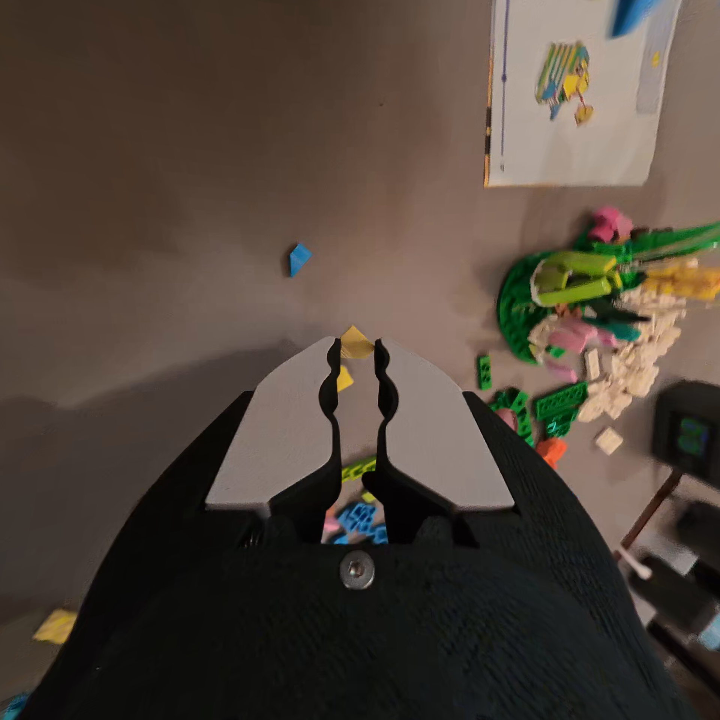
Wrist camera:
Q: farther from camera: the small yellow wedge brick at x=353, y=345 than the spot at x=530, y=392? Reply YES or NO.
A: NO
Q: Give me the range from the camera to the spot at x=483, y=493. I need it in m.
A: Around 0.066 metres.
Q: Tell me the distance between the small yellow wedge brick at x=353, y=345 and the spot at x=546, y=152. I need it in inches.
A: Somewhere around 6.5 inches.
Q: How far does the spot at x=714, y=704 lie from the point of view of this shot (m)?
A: Depth: 2.276 metres.
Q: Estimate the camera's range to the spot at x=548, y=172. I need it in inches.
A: The camera is 7.2 inches from the spot at x=548, y=172.
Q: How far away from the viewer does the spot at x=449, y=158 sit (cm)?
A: Close to 16.3 centimetres.
